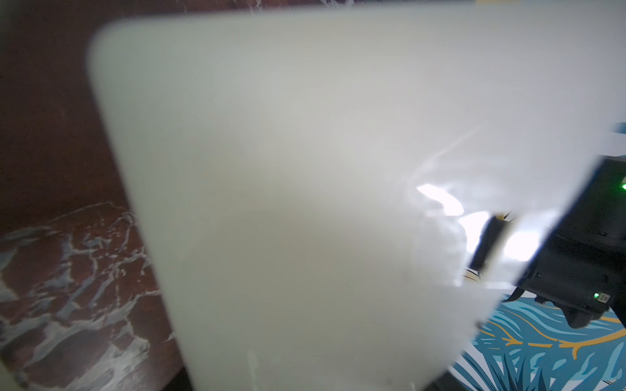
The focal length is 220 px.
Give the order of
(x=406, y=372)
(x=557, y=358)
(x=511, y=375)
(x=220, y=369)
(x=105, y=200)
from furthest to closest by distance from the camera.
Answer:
(x=511, y=375)
(x=557, y=358)
(x=105, y=200)
(x=220, y=369)
(x=406, y=372)

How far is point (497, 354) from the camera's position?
53.3 centimetres

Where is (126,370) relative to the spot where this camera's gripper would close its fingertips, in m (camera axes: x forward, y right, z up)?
(0.025, -0.102, -0.040)

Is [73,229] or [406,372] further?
[73,229]

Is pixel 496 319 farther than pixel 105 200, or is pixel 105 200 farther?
pixel 496 319

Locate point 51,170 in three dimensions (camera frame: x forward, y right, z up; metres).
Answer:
(0.095, -0.114, 0.010)

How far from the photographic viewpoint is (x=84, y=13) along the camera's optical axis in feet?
0.330

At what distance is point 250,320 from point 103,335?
93 millimetres

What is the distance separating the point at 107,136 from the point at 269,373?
127 mm

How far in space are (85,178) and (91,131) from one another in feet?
0.070

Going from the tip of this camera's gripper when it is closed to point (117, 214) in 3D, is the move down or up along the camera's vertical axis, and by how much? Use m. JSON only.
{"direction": "up", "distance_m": 0.041}

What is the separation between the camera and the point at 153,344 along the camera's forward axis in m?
0.130

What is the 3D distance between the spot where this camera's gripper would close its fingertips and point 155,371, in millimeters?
112

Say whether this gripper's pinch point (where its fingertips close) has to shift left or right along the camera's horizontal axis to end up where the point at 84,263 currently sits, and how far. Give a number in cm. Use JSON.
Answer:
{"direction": "left", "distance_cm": 11.0}

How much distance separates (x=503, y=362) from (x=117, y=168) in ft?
2.625

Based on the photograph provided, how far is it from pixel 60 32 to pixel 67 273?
101 millimetres

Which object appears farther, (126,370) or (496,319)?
(496,319)

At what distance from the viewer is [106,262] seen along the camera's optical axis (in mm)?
111

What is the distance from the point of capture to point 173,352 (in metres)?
0.139

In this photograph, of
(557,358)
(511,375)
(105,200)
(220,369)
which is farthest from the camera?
(511,375)

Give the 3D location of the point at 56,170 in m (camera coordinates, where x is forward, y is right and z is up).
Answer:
(0.096, -0.113, 0.010)

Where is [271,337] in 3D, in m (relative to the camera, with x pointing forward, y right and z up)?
(0.080, -0.015, -0.049)

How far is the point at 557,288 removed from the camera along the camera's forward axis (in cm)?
17.7

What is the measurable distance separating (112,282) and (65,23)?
0.115 m

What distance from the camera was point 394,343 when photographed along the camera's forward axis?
76mm

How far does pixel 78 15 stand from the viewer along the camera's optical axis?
9.9 cm

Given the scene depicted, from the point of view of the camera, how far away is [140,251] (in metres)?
0.122
